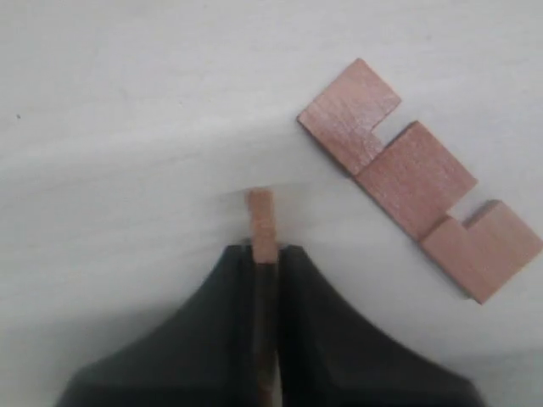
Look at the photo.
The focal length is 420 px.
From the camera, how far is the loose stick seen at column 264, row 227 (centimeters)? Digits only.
11.4
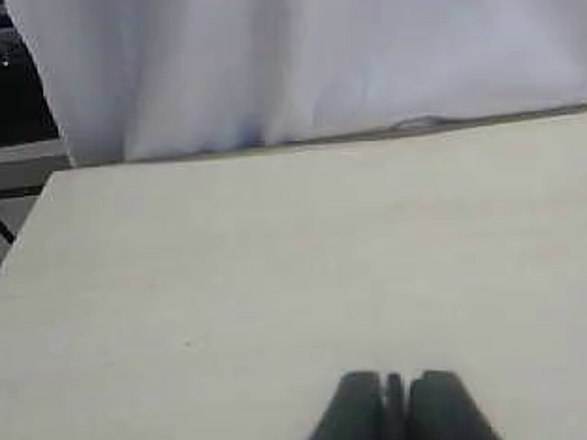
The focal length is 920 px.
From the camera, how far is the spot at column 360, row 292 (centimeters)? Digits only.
51.3
